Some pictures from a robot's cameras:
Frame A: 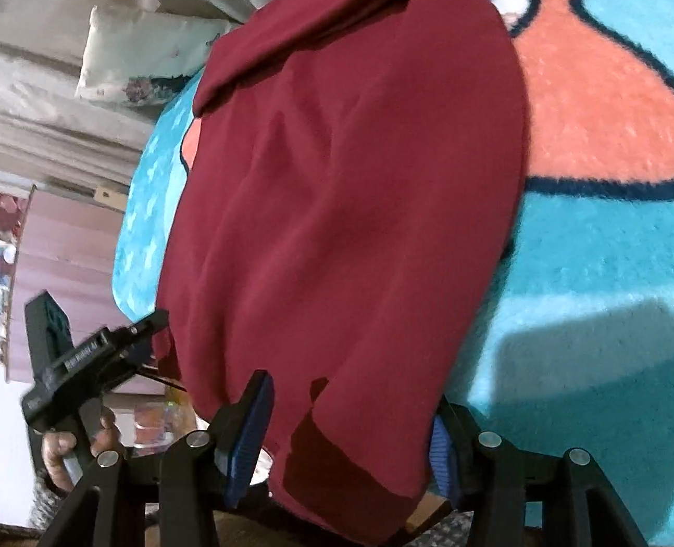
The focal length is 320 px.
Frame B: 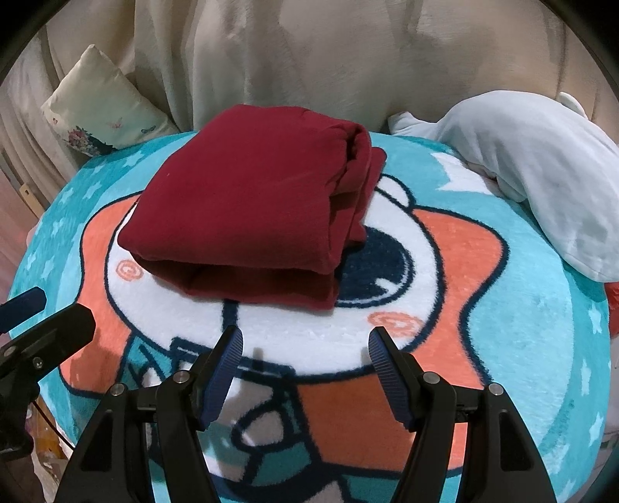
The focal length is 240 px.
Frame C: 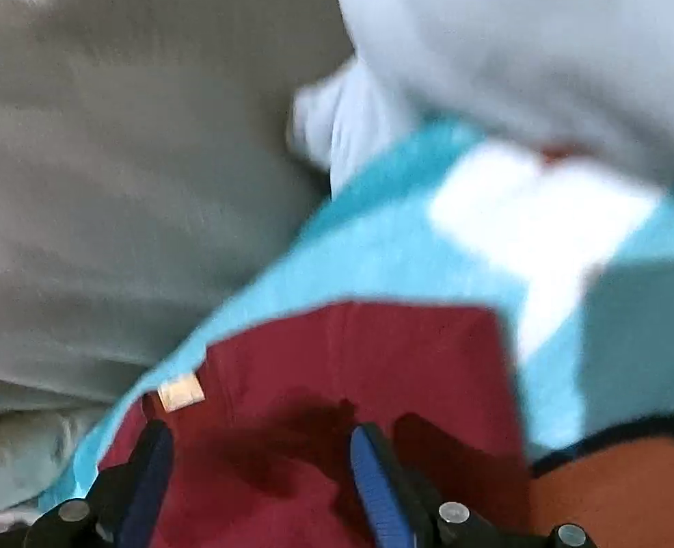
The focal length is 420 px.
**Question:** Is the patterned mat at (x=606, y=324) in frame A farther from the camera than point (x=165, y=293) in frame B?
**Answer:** nope

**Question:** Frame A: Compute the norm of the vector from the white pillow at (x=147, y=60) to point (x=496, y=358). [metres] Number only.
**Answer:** 0.651

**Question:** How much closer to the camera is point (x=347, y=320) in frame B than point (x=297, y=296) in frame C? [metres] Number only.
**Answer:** 0.040

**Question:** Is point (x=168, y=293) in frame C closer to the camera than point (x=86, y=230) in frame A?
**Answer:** yep

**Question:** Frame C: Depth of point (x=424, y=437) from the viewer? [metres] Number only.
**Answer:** 0.145

